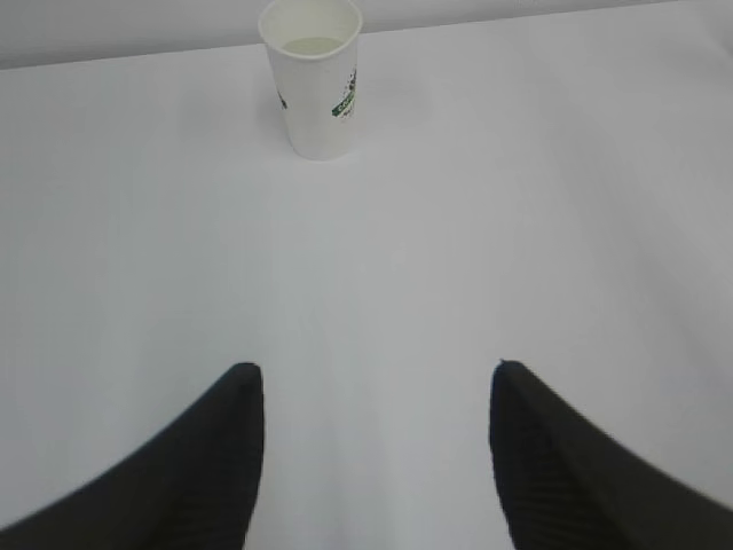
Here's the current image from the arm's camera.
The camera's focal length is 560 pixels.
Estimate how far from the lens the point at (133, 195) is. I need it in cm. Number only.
48.6
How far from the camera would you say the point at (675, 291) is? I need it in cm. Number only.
41.4
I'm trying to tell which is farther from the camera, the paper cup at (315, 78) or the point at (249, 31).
point at (249, 31)
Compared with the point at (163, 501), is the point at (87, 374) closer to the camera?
No
